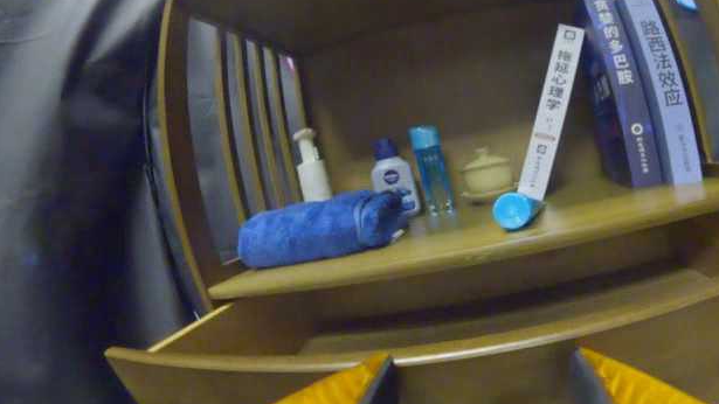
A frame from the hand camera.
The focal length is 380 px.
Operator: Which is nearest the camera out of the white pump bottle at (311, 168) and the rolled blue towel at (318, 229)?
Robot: the rolled blue towel
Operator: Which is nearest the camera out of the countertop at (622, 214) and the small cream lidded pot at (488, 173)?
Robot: the countertop
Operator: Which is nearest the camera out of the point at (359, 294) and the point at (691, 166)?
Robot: the point at (691, 166)
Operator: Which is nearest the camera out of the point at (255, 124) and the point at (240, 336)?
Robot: the point at (240, 336)
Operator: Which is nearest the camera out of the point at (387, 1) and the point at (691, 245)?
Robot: the point at (691, 245)
